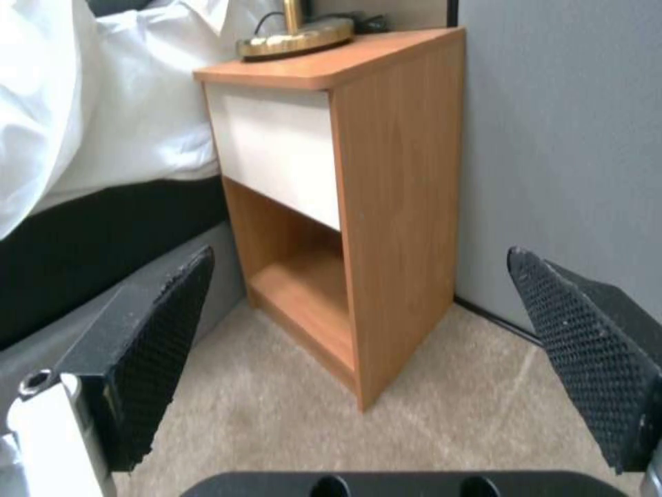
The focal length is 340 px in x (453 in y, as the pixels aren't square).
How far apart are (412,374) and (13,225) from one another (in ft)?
2.322

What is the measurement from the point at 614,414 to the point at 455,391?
2.093ft

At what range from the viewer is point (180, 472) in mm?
612

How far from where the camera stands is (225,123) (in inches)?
26.42

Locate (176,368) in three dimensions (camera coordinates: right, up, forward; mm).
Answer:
(-45, -26, 96)

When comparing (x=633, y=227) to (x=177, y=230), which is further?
(x=177, y=230)

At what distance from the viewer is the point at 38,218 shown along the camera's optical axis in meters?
0.542

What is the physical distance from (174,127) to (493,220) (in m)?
0.668

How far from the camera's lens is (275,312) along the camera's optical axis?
0.826 metres

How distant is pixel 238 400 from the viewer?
2.330ft

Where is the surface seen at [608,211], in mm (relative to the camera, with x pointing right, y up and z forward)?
(442, 42, 532)

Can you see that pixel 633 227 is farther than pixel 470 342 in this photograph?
No

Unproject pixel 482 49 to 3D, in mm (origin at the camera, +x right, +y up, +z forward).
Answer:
(262, 259, 583)

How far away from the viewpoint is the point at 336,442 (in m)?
0.616

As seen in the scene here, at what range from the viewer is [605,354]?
0.253 ft

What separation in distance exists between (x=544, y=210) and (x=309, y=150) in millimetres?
434

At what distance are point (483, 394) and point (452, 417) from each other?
3.03 inches

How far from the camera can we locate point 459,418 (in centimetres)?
61.7

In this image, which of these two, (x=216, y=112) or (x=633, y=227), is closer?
(x=633, y=227)

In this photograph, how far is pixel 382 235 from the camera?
1.889 feet

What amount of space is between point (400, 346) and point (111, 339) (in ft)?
2.206
